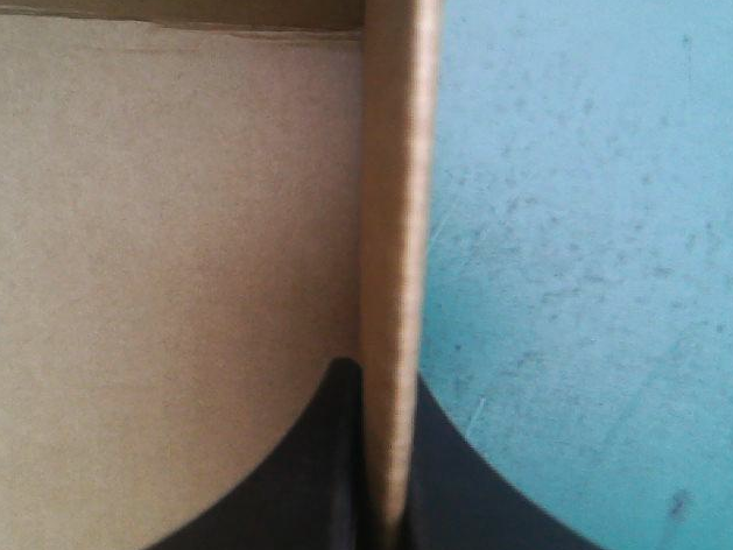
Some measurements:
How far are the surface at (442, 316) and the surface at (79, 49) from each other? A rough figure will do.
13 centimeters
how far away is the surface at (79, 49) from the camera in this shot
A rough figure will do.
16 centimeters
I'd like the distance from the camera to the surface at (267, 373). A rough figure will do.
18 centimeters
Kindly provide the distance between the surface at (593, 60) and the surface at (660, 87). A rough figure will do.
2 centimeters
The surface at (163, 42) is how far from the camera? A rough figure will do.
16 centimeters
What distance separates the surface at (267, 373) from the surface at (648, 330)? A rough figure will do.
12 centimeters
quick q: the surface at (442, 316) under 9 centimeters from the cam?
no
